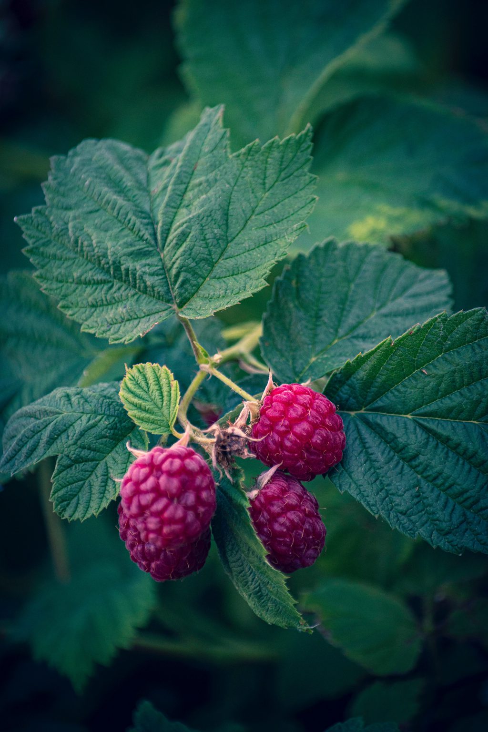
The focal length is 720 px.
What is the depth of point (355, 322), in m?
0.165
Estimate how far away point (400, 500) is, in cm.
13.9
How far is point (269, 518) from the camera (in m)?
0.136
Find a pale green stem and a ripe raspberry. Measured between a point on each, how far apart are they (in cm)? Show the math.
Pale green stem: at (228, 382), depth ~ 14.2 cm
Ripe raspberry: at (169, 496), depth ~ 12.5 cm
Offset in the image plane ~ 2.2 cm
Depth offset = 14.2 - 12.5 = 1.7 cm
Straight-line distance = sqrt(offset in the image plane**2 + depth offset**2) = sqrt(2.2**2 + 1.7**2) = 2.8 cm
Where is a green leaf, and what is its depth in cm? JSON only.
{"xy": [165, 226], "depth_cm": 15.5}
